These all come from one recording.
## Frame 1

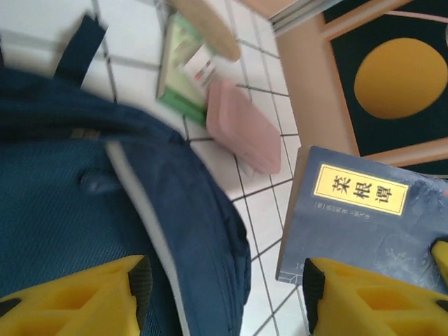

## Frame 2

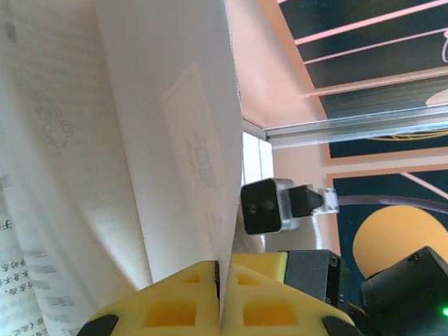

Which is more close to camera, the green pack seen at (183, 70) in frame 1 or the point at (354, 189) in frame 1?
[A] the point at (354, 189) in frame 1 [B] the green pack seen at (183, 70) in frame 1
A

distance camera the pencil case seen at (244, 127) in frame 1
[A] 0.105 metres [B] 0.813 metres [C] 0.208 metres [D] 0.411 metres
D

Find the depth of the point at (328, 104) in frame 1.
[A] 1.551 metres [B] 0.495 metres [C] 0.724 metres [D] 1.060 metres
C

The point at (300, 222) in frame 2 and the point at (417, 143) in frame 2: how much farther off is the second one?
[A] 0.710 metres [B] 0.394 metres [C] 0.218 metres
B

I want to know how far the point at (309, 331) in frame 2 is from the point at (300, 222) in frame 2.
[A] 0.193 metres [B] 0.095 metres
A

